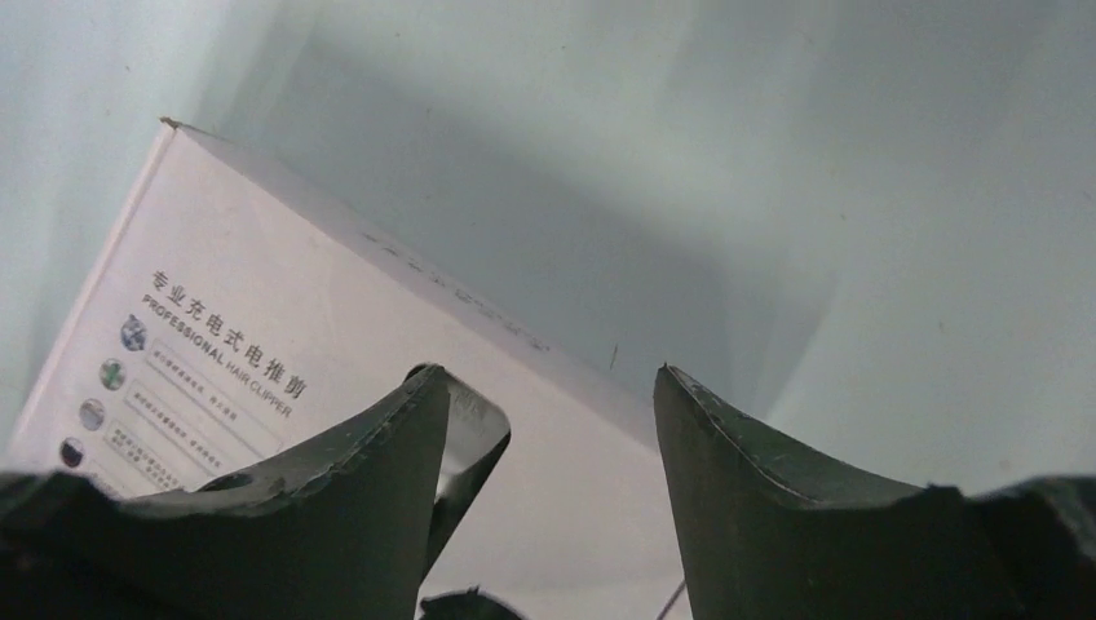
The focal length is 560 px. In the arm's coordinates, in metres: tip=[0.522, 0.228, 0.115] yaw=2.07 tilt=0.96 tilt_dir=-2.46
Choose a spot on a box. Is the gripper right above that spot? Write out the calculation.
Box: pixel (260, 313)
Where the gripper would land: (607, 362)
Error right in the image ≈ -0.122 m
Error up in the image ≈ 0.020 m
Image right, in the arm's axes = (cos(yaw), sin(yaw)) = (cos(2.07), sin(2.07)) = (-0.479, 0.878)
Image up, in the arm's axes = (-sin(yaw), cos(yaw)) = (-0.878, -0.479)
Move = error right × image right + error up × image up = -0.122 × (-0.479, 0.878) + 0.020 × (-0.878, -0.479) = (0.041, -0.117) m
Target = tip + move = (0.522, 0.228) + (0.041, -0.117) = (0.563, 0.111) m
Length of the move = √(0.041² + (-0.117)²) = 0.124 m
Lined up (within 0.02 m)? 0.124 ≥ 0.02, so no
